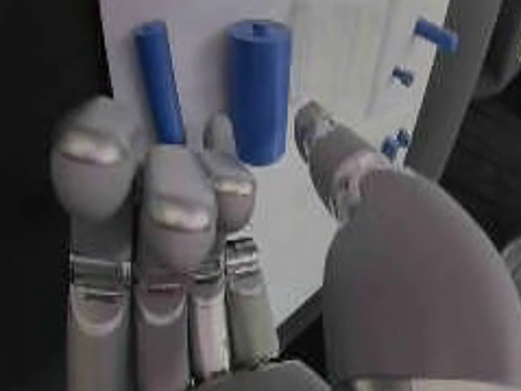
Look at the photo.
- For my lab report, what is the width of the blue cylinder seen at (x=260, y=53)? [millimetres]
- roughly 31 millimetres
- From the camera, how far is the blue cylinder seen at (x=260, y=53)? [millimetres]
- roughly 132 millimetres
